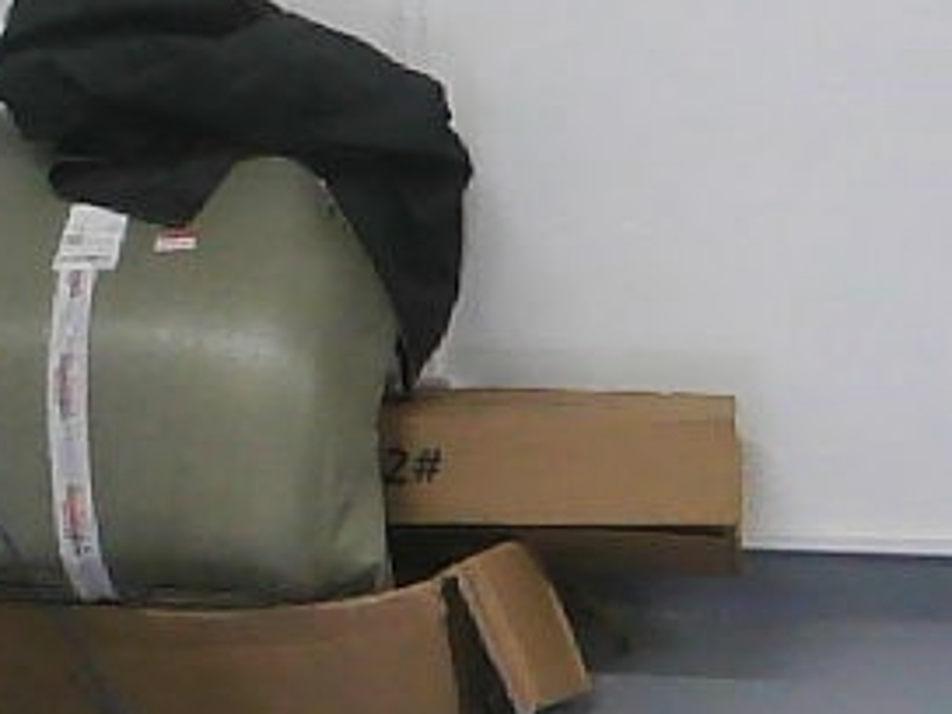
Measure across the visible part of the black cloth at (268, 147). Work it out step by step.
Real size ≈ 59.7 cm
Edges: (8, 11), (461, 249)
Apparent size = √((461 - 8)² + (249 - 11)²) = 512 px
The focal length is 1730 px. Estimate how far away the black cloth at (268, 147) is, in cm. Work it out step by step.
Depth = focal length × real size / apparent size = 1730 × 59.7 / 512 = 201.7 cm
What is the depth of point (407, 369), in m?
2.253
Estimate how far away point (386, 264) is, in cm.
215.7
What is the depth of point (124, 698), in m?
2.003
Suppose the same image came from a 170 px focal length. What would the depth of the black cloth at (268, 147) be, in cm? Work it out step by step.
Depth = focal length × real size / apparent size = 170 × 59.7 / 512 = 19.8 cm
